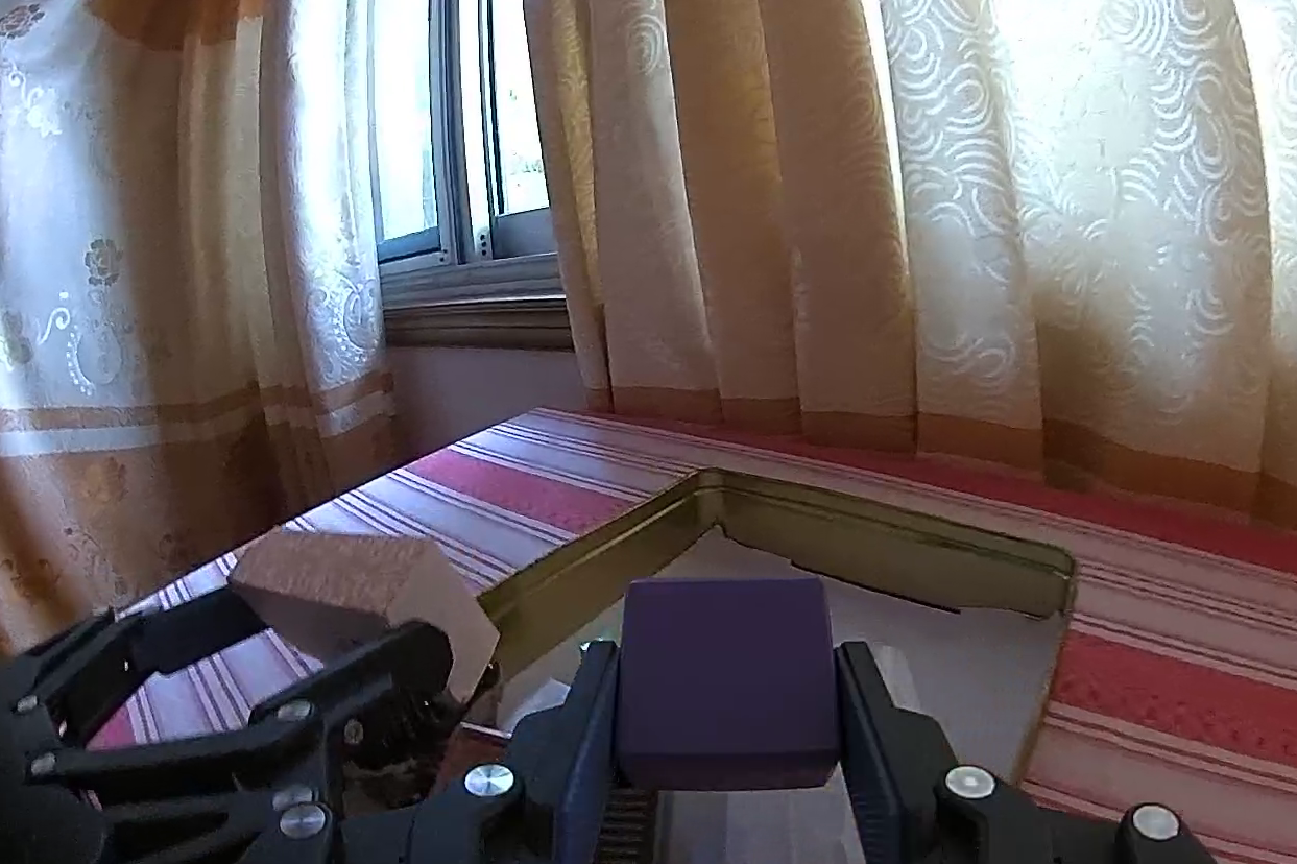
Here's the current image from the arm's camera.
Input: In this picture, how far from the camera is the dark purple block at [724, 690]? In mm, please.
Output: Estimated at 108 mm.
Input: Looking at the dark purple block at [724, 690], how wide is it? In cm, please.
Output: The dark purple block at [724, 690]: about 3.8 cm.
